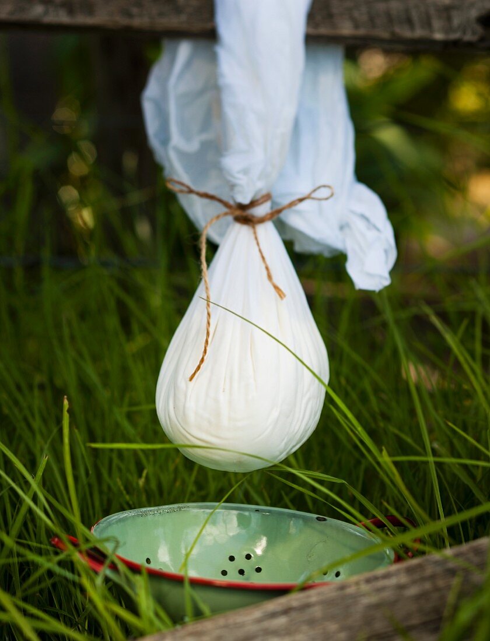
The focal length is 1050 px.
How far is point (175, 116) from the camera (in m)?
0.98
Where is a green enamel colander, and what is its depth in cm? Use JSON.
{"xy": [231, 552], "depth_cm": 82.2}
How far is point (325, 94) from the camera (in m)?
0.98
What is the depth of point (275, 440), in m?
0.79
